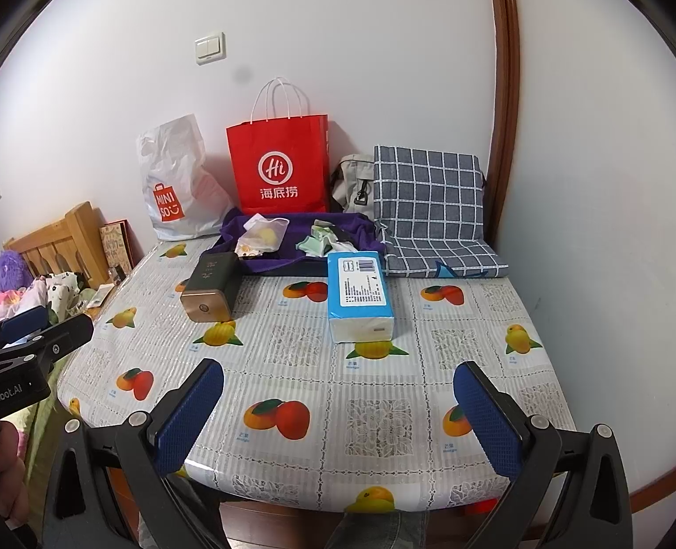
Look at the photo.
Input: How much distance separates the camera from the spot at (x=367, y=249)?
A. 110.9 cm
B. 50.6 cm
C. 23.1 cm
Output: B
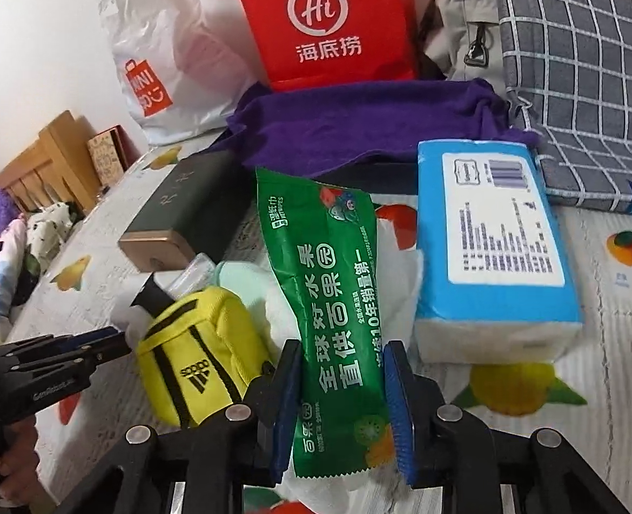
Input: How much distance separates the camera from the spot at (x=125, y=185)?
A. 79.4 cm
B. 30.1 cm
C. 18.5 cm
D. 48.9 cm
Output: D
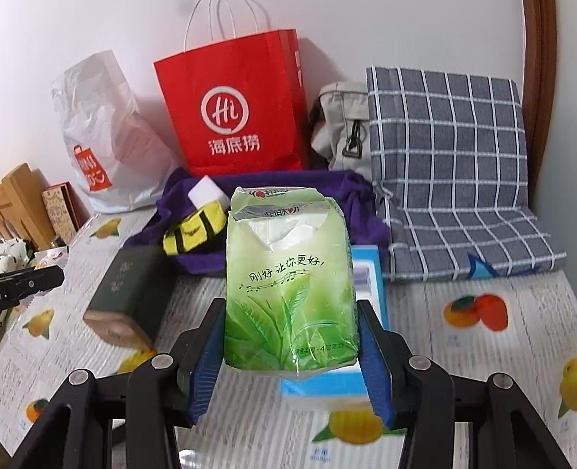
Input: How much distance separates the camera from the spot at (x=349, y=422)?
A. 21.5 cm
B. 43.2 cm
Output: A
